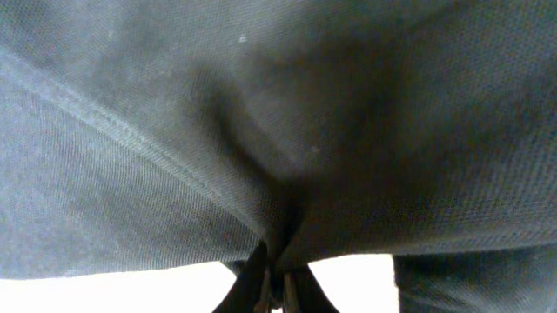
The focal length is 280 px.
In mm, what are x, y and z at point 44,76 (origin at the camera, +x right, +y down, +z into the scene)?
(-101, -34, 122)

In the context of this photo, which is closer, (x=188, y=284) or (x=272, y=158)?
(x=272, y=158)

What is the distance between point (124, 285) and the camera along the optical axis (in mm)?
154

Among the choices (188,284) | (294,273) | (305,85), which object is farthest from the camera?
(188,284)

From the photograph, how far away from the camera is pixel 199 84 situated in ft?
0.378

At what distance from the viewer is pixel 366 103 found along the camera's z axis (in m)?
0.105

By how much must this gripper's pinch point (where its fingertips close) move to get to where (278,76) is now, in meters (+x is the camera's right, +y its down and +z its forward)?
(0.001, -0.066, 0.016)

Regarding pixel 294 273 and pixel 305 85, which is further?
pixel 305 85

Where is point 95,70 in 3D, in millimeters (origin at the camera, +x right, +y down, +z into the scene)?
(-78, -37, 121)

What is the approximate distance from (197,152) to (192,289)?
76 mm

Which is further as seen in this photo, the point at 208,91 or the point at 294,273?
the point at 208,91

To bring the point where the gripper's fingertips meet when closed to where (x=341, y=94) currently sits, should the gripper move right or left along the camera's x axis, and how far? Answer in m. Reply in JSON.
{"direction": "right", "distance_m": 0.025}

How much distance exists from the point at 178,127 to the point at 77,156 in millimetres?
53

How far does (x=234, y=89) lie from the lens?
0.376ft

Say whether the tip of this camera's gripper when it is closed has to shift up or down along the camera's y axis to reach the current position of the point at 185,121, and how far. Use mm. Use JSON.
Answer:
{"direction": "up", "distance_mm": 49}

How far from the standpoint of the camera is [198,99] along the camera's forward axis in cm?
11.5

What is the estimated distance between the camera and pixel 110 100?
0.120m

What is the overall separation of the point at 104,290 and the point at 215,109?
12.9cm

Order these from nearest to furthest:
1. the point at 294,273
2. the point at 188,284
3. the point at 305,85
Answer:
1. the point at 294,273
2. the point at 305,85
3. the point at 188,284

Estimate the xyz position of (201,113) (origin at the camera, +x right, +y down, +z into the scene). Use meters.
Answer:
(-0.031, -0.017, 0.116)

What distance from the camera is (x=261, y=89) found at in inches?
4.44

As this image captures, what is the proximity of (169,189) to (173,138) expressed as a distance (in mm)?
23

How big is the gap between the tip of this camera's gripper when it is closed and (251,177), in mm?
34

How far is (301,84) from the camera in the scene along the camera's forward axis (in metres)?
0.109

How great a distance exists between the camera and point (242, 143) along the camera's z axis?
0.382ft

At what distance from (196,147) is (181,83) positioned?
0.027m

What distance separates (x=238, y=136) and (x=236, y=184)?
0.020 metres
